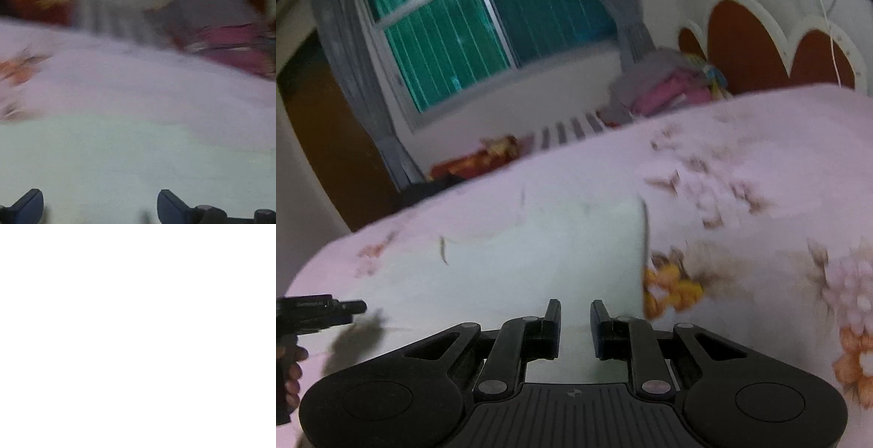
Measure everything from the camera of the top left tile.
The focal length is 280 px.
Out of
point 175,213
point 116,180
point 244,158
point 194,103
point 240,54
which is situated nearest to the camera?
point 175,213

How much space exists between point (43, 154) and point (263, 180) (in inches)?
9.12

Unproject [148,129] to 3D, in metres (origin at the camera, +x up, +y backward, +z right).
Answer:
(-0.017, -0.282, 0.011)

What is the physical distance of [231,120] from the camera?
0.360 meters

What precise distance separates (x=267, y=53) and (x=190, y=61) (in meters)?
1.152

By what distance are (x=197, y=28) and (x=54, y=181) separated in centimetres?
135.6

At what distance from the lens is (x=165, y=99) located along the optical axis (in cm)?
34.0

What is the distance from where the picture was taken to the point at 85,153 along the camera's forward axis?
0.744ft

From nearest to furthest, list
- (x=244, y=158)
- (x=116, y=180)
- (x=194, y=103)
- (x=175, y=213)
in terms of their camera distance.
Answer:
1. (x=175, y=213)
2. (x=116, y=180)
3. (x=244, y=158)
4. (x=194, y=103)

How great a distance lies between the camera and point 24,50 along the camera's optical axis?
32.4 centimetres

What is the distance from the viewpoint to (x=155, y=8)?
1827 millimetres

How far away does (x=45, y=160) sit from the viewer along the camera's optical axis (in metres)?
0.205

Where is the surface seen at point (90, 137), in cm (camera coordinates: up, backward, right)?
(-2.3, -24.3, -4.2)

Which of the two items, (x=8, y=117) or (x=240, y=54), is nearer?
(x=8, y=117)

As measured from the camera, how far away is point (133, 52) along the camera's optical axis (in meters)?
0.429

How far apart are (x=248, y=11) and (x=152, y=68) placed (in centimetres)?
133.7

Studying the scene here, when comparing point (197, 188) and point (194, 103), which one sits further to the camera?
point (194, 103)

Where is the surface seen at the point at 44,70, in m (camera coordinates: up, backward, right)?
(0.049, -0.302, -0.106)

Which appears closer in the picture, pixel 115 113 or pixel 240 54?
pixel 115 113

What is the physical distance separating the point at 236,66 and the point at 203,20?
32.9 cm

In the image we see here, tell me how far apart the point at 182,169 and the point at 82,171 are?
3.71 inches

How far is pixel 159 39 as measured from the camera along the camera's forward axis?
138.4 cm

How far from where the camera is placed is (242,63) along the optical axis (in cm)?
131.2
